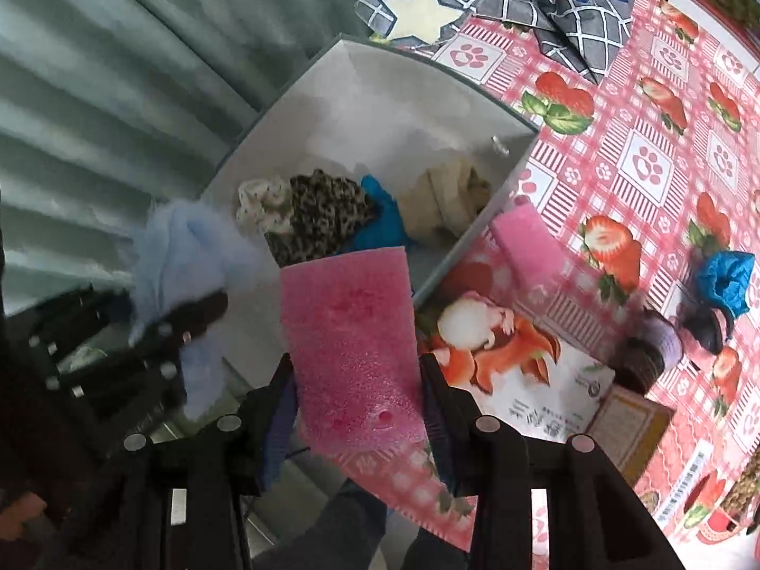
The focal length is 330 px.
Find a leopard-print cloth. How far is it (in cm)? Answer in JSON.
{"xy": [330, 208], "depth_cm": 27.8}
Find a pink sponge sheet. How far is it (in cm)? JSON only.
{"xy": [345, 309], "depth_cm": 10.3}
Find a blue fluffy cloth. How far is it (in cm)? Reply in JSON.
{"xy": [190, 249], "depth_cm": 14.4}
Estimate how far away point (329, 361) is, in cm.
10.4
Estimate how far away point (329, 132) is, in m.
0.34
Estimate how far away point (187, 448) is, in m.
0.07
